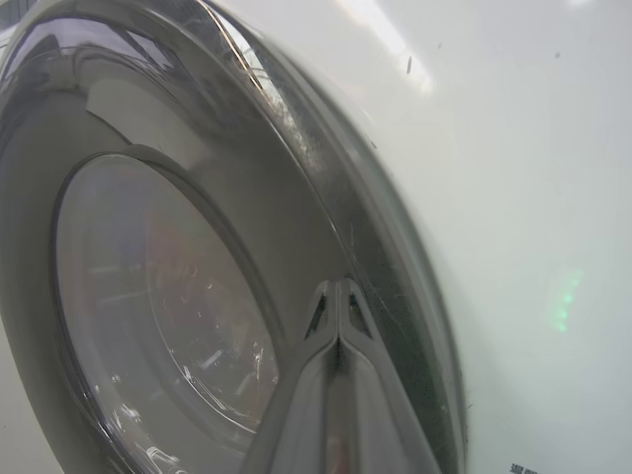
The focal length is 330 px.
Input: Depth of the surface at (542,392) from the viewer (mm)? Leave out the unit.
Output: 111
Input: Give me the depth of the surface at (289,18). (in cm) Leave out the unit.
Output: 13.5
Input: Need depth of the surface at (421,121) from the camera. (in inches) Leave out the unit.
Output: 4.5
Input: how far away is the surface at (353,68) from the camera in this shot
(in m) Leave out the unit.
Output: 0.124
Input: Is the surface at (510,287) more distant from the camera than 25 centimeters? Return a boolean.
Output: false
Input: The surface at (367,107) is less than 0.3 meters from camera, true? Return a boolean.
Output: true
